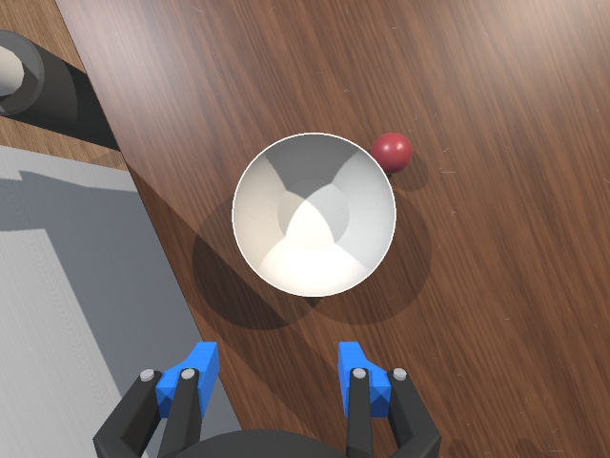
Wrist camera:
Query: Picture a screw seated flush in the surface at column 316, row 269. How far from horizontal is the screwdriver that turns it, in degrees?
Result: 40
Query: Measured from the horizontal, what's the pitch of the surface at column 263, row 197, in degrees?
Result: 49
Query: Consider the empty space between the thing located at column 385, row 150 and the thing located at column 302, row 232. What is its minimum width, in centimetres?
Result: 1.8
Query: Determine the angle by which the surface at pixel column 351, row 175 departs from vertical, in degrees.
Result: 40
